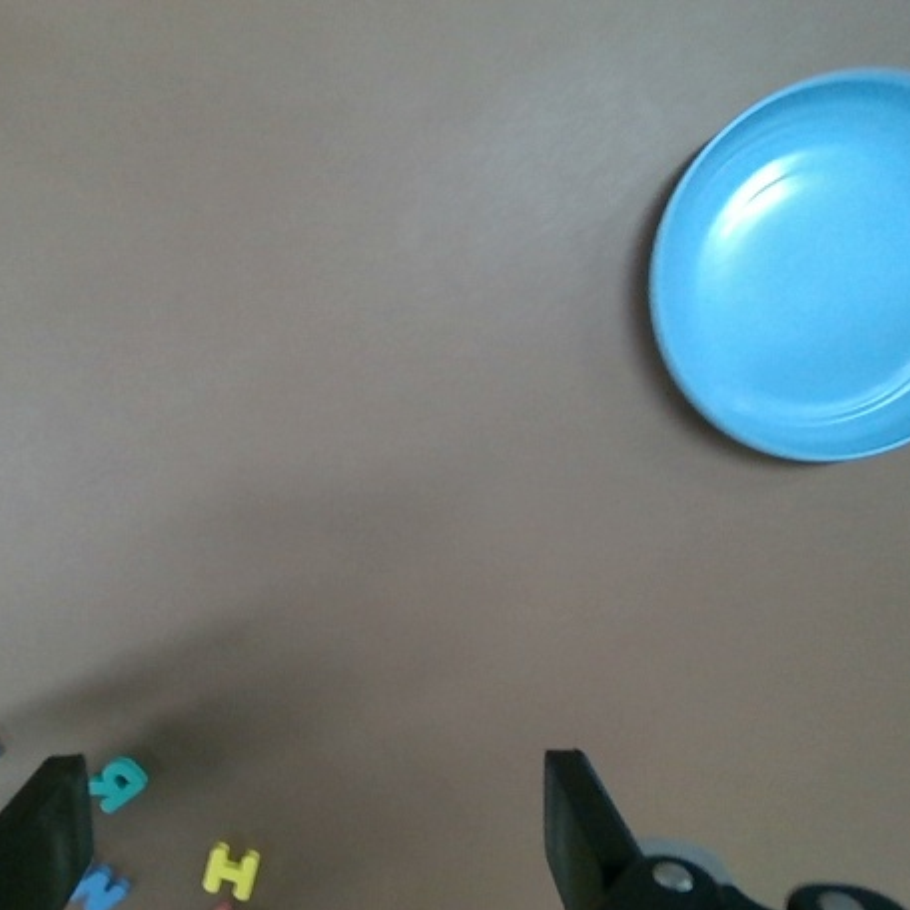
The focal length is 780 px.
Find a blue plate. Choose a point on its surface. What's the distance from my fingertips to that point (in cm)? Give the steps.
Where the fingertips would meet: at (318, 763), depth ~ 16.4 cm
Blue plate: at (829, 264), depth ~ 41.8 cm
Ahead = object depth - fingertip depth = 41.8 - 16.4 = 25.4 cm
Right of the fingertips ~ 26.2 cm
Down from the fingertips ~ -17.9 cm
Straight-line distance = sqrt(ahead**2 + right**2 + down**2) = sqrt(25.4**2 + 26.2**2 + (-17.9)**2) = 40.6 cm
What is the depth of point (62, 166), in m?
0.432
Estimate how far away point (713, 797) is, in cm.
47.6
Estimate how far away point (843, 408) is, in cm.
42.7
